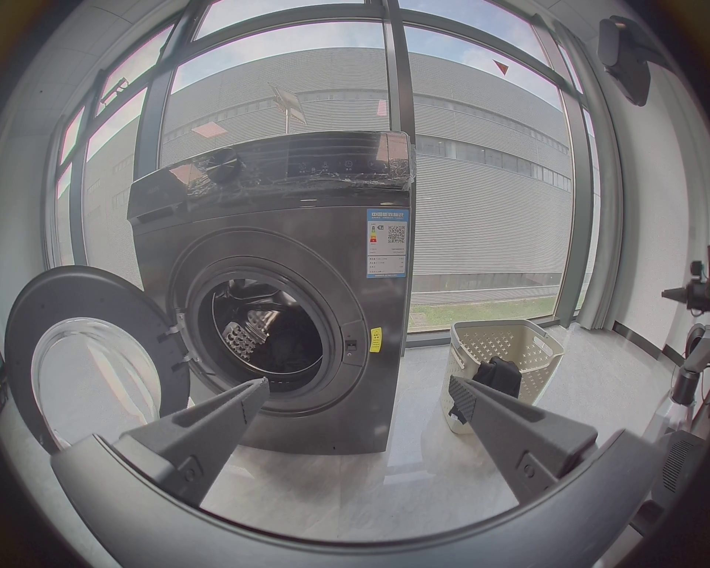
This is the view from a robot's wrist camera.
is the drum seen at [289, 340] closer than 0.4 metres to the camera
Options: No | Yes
No

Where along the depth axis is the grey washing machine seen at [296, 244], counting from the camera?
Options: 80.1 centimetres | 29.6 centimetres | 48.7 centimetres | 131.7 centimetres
29.6 centimetres

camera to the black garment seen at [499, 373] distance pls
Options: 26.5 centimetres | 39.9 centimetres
39.9 centimetres

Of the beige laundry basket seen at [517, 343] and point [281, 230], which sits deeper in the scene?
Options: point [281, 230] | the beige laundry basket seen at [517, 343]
the beige laundry basket seen at [517, 343]

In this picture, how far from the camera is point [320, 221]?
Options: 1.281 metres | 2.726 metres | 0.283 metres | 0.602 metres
0.283 metres

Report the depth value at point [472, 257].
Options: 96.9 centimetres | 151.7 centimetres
96.9 centimetres

